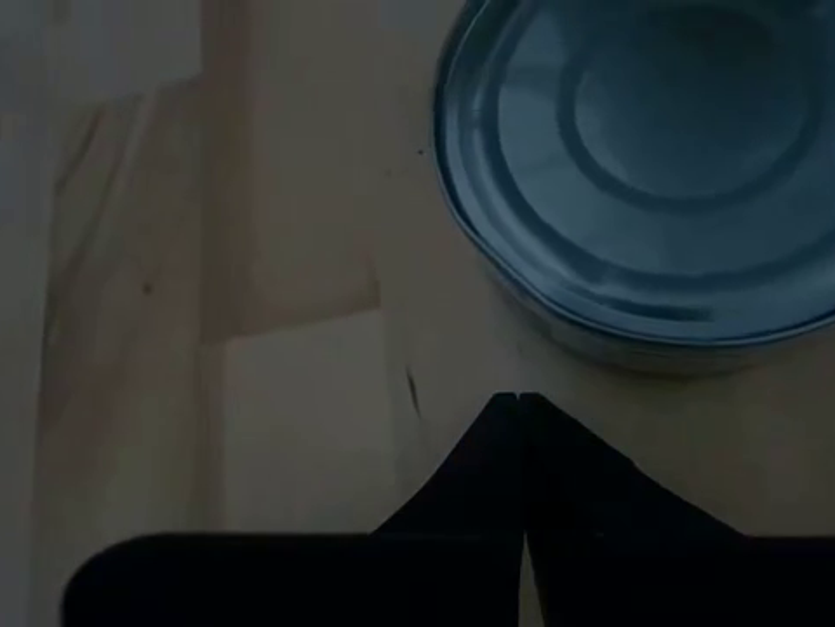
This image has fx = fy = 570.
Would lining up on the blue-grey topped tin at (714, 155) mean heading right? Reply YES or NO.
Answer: YES
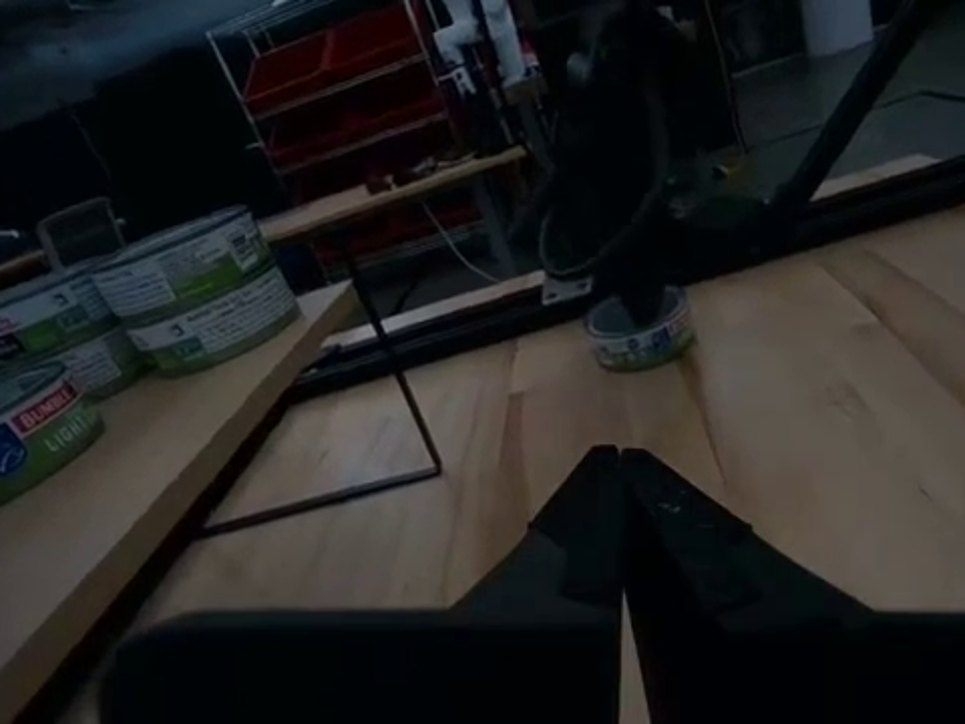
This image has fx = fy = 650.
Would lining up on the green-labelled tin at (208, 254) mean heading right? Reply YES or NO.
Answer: NO
